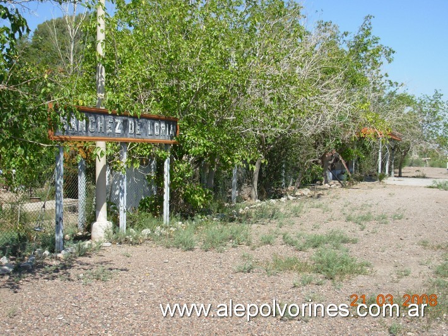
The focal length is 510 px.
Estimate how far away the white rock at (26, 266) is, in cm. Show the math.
Endpoints: (18, 265), (32, 265)
Actual size ≈ 20.6 cm
Size in the image = 32 − 18 = 14 px
Distance = focal length × actual size / size in the image = 510 × 20.6 / 14 = 750.4 cm
